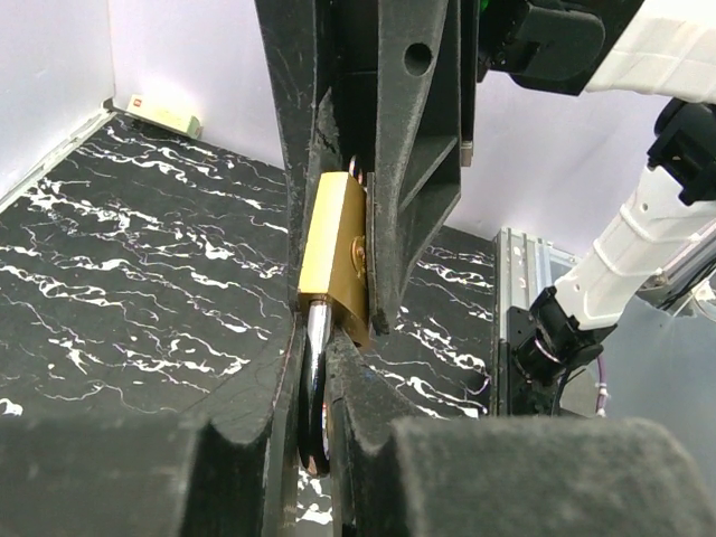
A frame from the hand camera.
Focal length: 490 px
Q: does the surface at (469, 260) sit closer to the lens than the surface at (82, 444) does
Yes or no?
A: no
Q: Depth check: is the surface at (328, 373) in front of the surface at (625, 196) from the camera's point of view? Yes or no?
A: yes
Q: Tell me how far into the scene the surface at (20, 316) sits, measured from the camera.
A: roughly 52.9 centimetres
Q: What's the depth of the surface at (120, 300) in this frame?
A: roughly 58.0 centimetres
